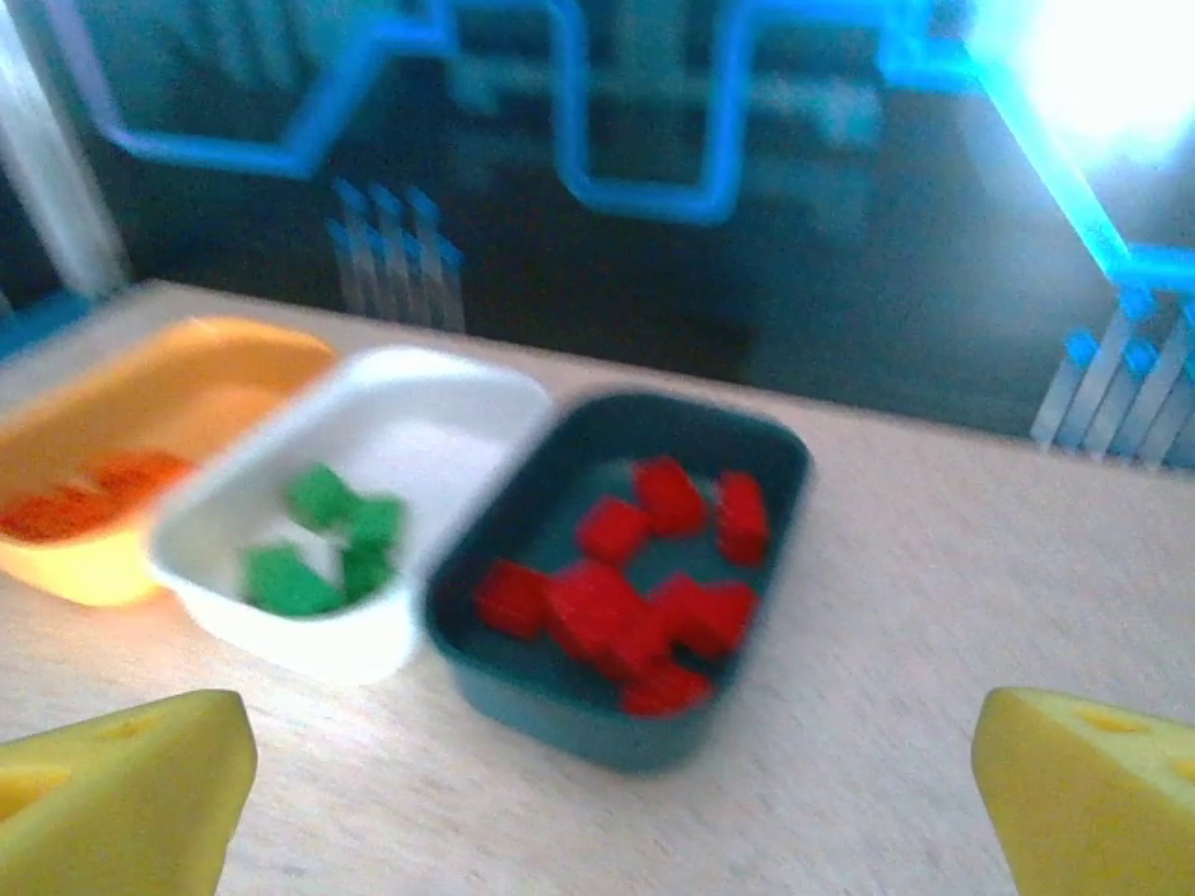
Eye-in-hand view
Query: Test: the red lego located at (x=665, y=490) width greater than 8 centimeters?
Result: No
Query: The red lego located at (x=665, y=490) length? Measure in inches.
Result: 2.2 inches
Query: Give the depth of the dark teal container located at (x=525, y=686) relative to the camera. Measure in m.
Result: 0.316 meters
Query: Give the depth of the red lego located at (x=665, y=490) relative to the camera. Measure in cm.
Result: 47.7 centimeters
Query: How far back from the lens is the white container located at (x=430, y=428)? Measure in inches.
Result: 21.9 inches
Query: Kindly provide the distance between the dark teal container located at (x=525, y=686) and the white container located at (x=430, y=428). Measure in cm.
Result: 28.5 centimeters
